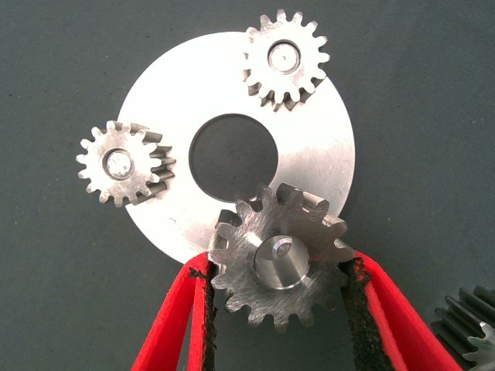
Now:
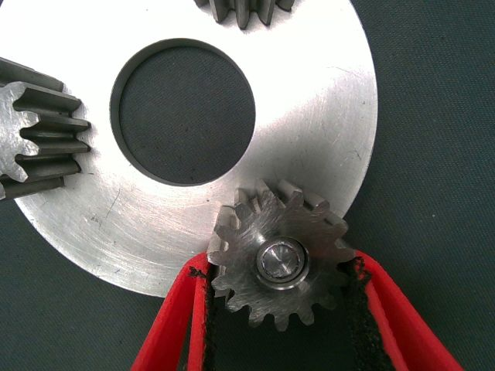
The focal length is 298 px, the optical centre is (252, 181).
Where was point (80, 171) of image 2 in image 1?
[166, 188]
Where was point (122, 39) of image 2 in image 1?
[201, 111]
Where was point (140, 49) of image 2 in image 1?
[211, 118]
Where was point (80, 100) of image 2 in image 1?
[171, 146]
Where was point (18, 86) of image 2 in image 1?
[153, 145]
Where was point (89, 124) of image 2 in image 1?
[175, 160]
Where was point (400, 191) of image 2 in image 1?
[368, 216]
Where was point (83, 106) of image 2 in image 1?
[172, 149]
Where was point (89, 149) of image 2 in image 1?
[174, 175]
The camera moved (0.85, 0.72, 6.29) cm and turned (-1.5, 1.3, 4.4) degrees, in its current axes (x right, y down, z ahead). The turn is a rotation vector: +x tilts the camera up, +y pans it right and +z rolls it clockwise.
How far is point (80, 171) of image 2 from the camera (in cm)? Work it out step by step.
Same point in image 1: (166, 188)
Lens distortion: small
With the camera's turn undone = (166, 188) rotated by (1.5, -1.3, -4.4) degrees = (159, 187)
Shift in x = 159 - 80 = 79 px
Pixels from centre = 159 - 252 = -93 px
Depth = (focal length · move right - pixels from centre · move ahead) / shift = (298 · 0.85 - (-93) · 6.29) / 79 = (253.3 - (-584.97)) / 79 = 838.27 / 79 = 10.6 cm
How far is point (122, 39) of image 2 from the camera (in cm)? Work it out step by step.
Same point in image 1: (201, 111)
Lens distortion: small
With the camera's turn undone = (201, 111) rotated by (1.5, -1.3, -4.4) degrees = (188, 107)
Shift in y = 107 - 39 = 68 px
Pixels from centre = 107 - 181 = -74 px
Depth = (focal length · move down - pixels from centre · move ahead) / shift = (298 · 0.72 - (-74) · 6.29) / 68 = (214.56 - (-465.46)) / 68 = 680.02 / 68 = 10.0 cm
